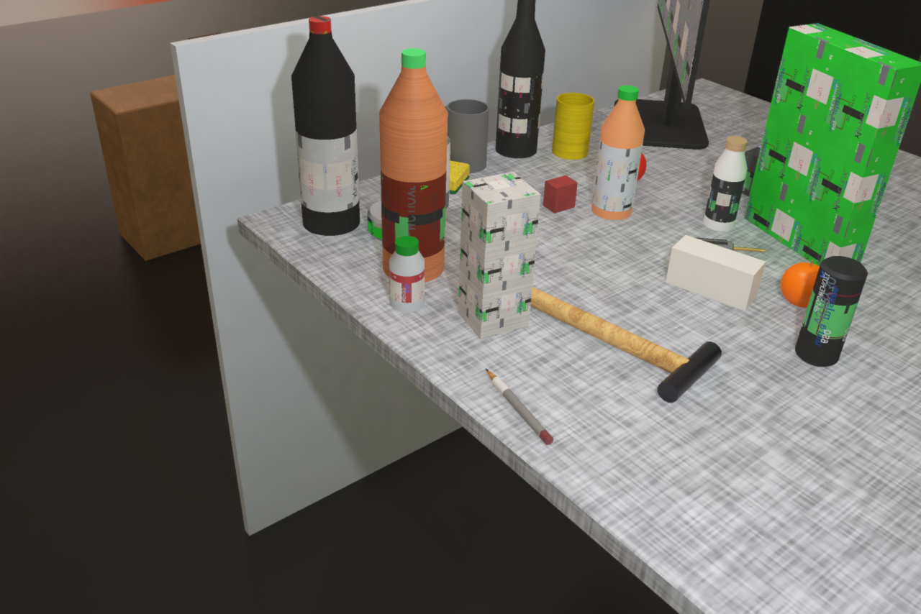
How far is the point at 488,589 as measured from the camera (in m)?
1.809

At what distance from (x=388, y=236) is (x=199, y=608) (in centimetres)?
97.3

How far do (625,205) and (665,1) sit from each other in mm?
597

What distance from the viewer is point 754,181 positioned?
138.1cm

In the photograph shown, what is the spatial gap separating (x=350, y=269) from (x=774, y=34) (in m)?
3.433

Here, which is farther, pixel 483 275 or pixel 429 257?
pixel 429 257

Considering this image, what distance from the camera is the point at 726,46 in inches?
191.46

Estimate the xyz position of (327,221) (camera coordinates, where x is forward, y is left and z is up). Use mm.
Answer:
(1321, 199, 127)

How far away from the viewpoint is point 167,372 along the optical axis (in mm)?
2358

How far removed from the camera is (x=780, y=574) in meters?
0.831

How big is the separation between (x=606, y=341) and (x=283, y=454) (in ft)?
3.156

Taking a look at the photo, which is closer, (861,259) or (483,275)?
(483,275)

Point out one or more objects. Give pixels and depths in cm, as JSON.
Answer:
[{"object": "block", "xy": [560, 194], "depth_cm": 140.0}, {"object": "bottle", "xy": [414, 165], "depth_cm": 113.1}]

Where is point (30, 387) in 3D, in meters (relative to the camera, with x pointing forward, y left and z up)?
(2.292, 1.114, -0.208)

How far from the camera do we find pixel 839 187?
1232 millimetres

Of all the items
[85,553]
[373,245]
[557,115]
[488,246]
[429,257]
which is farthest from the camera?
[85,553]

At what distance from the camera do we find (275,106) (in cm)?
146.4

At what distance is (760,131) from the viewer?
1726 mm
